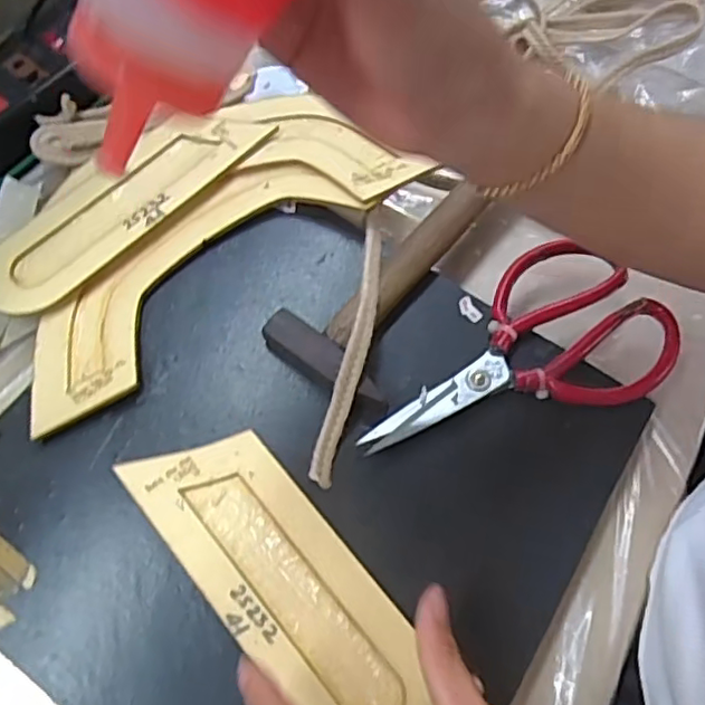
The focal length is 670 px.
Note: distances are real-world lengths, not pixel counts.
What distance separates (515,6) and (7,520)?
51.3cm

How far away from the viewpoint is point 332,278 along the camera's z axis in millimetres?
410

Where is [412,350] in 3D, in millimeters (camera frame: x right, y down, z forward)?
(36, -1, 396)

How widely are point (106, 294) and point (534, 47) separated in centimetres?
33.9

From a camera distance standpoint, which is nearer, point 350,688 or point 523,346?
point 350,688

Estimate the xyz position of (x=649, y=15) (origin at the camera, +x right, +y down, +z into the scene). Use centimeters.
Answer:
(22.3, -25.4, 50.4)

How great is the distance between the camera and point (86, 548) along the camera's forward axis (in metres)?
0.348

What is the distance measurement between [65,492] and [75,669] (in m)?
0.088

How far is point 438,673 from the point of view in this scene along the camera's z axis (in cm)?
27.2

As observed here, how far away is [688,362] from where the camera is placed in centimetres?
41.7

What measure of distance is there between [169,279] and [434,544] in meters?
0.220

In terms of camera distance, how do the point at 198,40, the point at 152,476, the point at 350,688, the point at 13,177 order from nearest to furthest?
the point at 198,40 → the point at 350,688 → the point at 152,476 → the point at 13,177

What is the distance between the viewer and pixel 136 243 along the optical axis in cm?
41.5

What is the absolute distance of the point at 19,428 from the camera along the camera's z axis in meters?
0.373

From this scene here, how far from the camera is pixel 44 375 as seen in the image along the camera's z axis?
0.378 meters

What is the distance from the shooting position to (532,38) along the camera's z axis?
18.70 inches

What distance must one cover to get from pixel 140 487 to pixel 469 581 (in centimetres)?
18.3

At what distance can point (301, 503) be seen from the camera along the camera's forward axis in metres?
0.354

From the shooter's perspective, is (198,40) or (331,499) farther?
(331,499)

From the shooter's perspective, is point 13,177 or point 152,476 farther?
point 13,177

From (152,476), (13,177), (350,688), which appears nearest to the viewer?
(350,688)

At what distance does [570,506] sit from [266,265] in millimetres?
228

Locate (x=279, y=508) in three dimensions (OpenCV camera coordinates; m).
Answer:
(-0.038, 0.083, 0.353)
